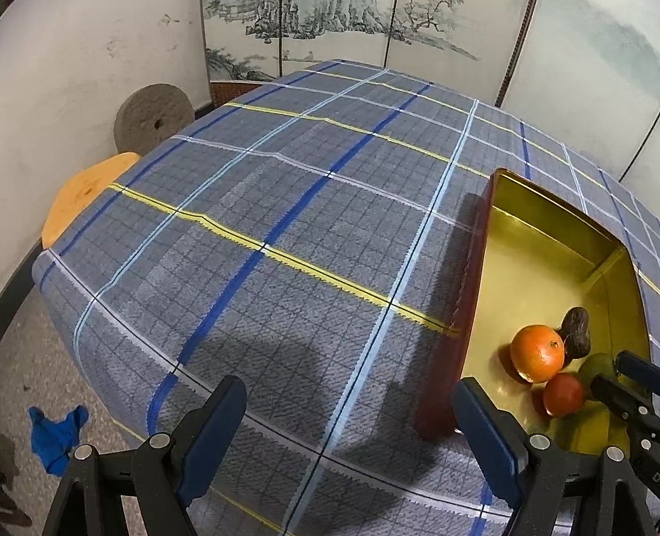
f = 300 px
please estimate depth for the spot at pixel (297, 526)
A: 0.03 m
B: 0.22 m
C: 0.11 m
D: 0.06 m
C
What's the depth of the spot at pixel (296, 507) in this frame?
A: 0.12 m
B: 0.18 m
C: 0.08 m
A
Give the depth of the spot at pixel (159, 168) relative to the camera.
A: 0.29 m
B: 1.05 m
C: 0.45 m
D: 0.69 m
A
Please report the distance between the lens and the spot at pixel (362, 171).
A: 0.43 m
B: 0.29 m
B
Nearer to camera: the spot at pixel (449, 253), or the spot at pixel (114, 157)?
A: the spot at pixel (114, 157)
B: the spot at pixel (449, 253)
B
How far is the spot at pixel (575, 229) from where the picture was taken?
A: 0.23 m
B: 0.10 m
A
